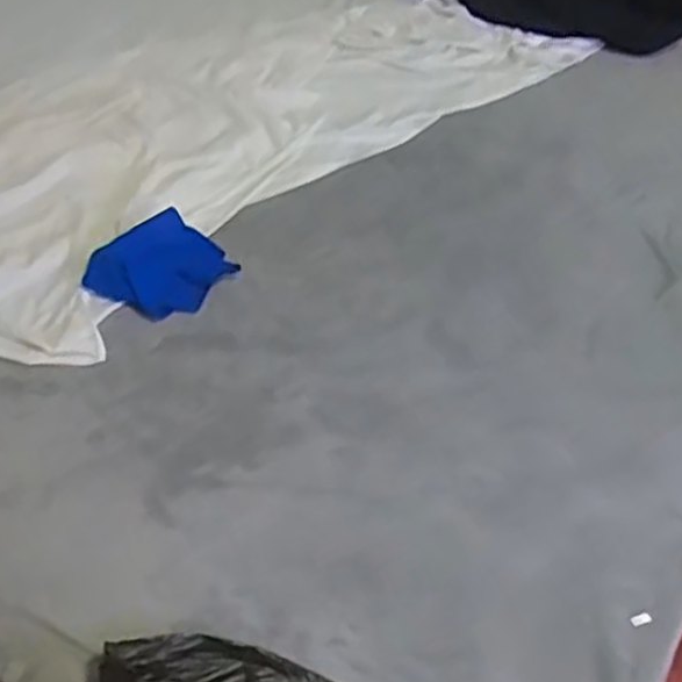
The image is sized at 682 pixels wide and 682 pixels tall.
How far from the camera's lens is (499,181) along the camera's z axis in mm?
1488

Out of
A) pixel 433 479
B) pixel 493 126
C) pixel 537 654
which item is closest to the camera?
pixel 537 654

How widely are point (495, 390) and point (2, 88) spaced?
959 millimetres

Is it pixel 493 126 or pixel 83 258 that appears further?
pixel 493 126

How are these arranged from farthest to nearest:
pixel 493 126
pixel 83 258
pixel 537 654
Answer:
pixel 493 126 → pixel 83 258 → pixel 537 654

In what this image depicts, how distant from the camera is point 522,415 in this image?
117.6 cm

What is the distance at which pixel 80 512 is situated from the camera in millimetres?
1011

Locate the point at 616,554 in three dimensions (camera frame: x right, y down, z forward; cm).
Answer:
(32.7, 25.5, 105.3)

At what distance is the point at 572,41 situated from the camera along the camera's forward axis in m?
1.758

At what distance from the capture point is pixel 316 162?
146.7 cm

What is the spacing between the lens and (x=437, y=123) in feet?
5.112

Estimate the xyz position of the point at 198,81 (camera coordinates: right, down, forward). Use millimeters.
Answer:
(-249, -449, 1533)

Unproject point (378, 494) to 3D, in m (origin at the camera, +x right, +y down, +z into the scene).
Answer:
(0.045, 0.187, 1.063)

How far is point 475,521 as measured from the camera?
3.481 ft

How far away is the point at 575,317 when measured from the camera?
128.7cm

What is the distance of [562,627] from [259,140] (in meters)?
0.903

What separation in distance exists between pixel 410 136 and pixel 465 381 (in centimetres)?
52.5

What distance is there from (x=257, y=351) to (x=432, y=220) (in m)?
0.381

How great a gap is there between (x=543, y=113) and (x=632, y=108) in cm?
15.5

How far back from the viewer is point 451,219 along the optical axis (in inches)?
54.91

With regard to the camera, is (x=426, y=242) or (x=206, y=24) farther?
(x=206, y=24)

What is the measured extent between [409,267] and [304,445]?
1.158 ft
